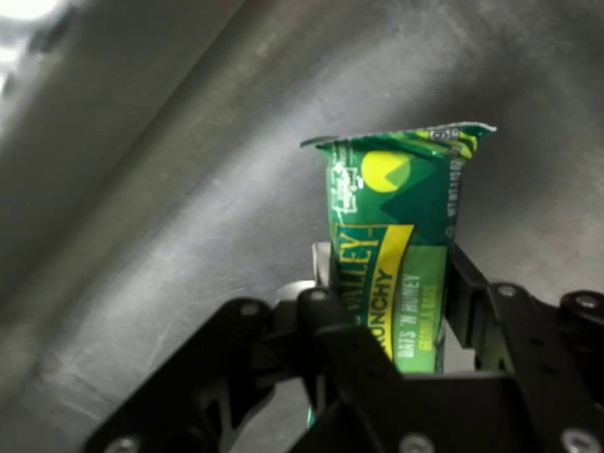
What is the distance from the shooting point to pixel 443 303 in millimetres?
149

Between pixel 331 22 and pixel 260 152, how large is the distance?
0.219 feet

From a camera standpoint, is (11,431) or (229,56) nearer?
(229,56)

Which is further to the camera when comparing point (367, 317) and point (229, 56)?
point (229, 56)

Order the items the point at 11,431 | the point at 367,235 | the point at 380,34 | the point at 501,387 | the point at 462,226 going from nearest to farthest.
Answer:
1. the point at 501,387
2. the point at 367,235
3. the point at 380,34
4. the point at 462,226
5. the point at 11,431

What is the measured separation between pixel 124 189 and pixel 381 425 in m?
0.19

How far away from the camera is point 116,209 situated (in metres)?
0.24

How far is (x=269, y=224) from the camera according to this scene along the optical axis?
0.24 m

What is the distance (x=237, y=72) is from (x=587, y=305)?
6.23 inches

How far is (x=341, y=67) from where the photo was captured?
199 millimetres

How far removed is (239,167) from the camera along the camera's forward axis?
0.23 metres

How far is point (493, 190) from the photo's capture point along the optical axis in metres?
0.21

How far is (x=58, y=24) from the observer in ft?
0.31

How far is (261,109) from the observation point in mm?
212

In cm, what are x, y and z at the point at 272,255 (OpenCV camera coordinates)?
(-1.6, 1.5, 24.8)

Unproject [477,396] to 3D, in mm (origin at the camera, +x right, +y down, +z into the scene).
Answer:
(34, 33, 90)

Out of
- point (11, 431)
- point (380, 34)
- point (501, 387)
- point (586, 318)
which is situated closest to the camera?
point (501, 387)

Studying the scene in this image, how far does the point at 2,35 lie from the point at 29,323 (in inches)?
8.87

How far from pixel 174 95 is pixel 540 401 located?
17.4 centimetres

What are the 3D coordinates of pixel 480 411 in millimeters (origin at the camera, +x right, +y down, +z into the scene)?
(33, 34, 86)

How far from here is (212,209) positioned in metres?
0.24

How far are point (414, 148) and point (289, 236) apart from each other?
0.12 meters

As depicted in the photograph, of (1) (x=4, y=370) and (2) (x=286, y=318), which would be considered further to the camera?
(1) (x=4, y=370)
